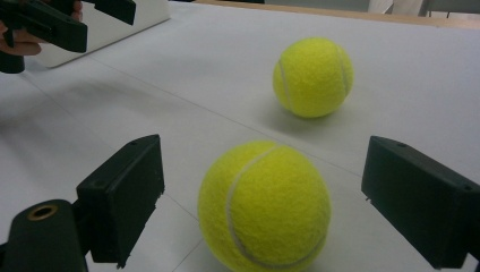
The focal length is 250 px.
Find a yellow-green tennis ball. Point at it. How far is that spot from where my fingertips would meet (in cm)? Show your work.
Where the fingertips would meet: at (259, 150), depth ~ 11.2 cm
Yellow-green tennis ball: at (264, 200), depth ~ 10.7 cm
Forward = object depth - fingertip depth = 10.7 - 11.2 = -0.5 cm
Right of the fingertips ~ 0.2 cm
Down from the fingertips ~ 2.1 cm
Straight-line distance = sqrt(forward**2 + right**2 + down**2) = sqrt((-0.5)**2 + 0.2**2 + 2.1**2) = 2.2 cm
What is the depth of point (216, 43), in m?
0.387
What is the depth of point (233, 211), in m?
0.110
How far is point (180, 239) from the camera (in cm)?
15.6
